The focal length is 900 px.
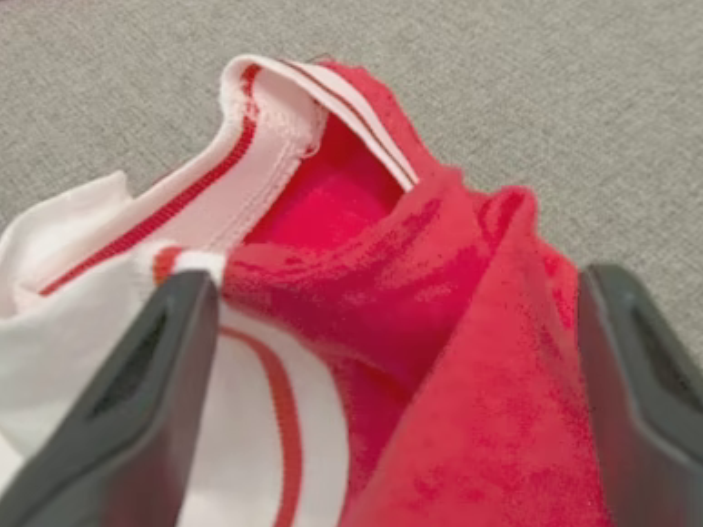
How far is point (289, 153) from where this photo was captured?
181mm

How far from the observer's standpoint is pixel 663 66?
24.9cm

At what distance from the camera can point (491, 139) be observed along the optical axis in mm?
236

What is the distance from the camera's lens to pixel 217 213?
17.7 centimetres

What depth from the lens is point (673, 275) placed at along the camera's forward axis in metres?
0.196

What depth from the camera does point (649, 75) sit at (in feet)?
0.806

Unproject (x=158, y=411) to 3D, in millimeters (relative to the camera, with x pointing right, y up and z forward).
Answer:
(-18, -14, 85)

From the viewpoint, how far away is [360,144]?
0.183 metres

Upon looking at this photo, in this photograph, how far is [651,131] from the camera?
0.230 m

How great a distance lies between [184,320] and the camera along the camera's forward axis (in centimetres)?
9.6

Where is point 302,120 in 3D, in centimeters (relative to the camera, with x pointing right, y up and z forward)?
(-1.0, 2.9, 18.2)
